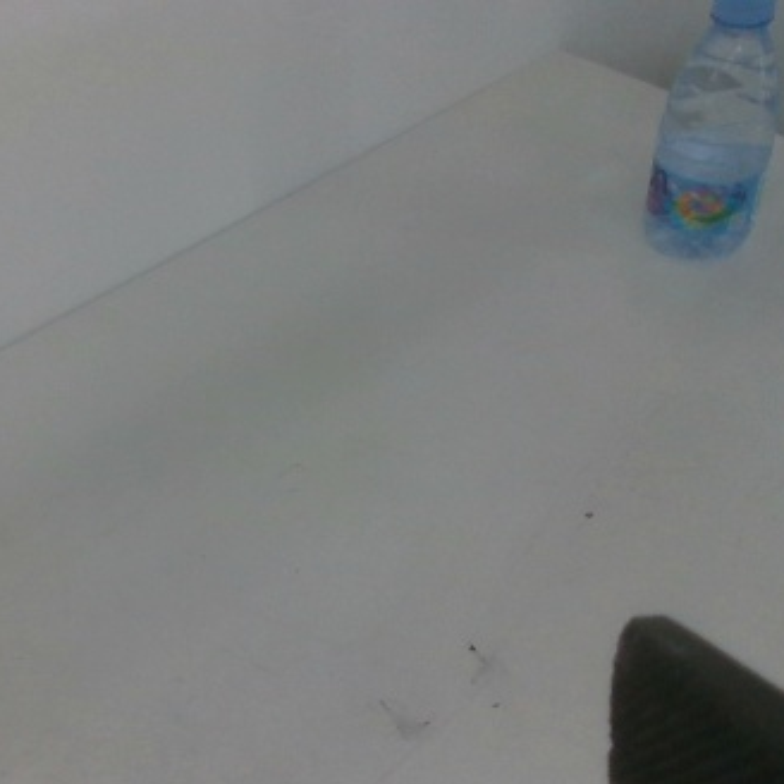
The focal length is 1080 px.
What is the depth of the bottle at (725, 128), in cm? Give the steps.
True size ~ 6.1 cm
Opposite edges: (663, 117), (772, 137)
Apparent size = sqrt((772 - 663)**2 + (137 - 117)**2) = 111 px
Depth = focal length * true size / apparent size = 1080 * 6.1 / 111 = 59.4 cm
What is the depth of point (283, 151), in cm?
75.7
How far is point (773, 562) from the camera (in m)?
0.519
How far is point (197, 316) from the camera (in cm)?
69.7
